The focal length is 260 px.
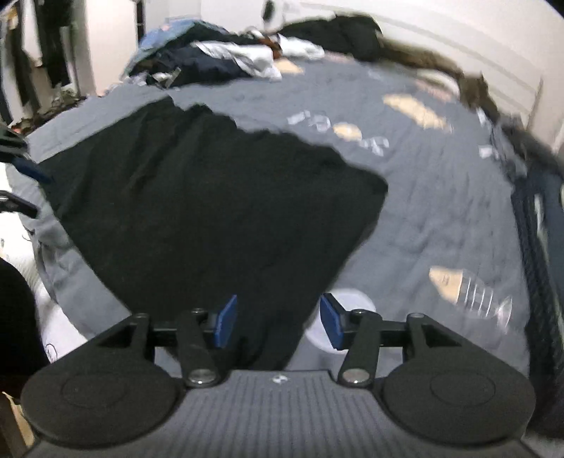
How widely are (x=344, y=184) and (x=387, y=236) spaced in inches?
3.43

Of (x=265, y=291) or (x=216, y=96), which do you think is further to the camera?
(x=216, y=96)

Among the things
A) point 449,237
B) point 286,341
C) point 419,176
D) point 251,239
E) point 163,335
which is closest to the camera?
point 163,335

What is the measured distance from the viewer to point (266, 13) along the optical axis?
4.907 feet

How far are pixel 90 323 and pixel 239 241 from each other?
174mm

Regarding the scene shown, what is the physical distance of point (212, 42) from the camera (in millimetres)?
621

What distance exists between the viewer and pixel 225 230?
269mm

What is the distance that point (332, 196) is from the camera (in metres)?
0.32

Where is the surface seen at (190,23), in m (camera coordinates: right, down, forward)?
(-0.429, -1.036, 0.901)

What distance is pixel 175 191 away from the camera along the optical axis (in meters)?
0.30

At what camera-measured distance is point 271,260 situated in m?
0.25

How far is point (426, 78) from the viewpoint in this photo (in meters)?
1.02

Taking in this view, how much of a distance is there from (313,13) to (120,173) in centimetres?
184.4

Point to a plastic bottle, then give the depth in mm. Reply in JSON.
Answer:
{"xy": [473, 292], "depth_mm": 245}

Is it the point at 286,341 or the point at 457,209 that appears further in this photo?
the point at 457,209

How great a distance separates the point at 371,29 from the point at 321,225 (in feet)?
4.62

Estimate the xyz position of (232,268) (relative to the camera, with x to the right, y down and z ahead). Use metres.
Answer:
(-0.043, 0.029, 0.239)

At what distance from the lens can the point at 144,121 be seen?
42.5cm
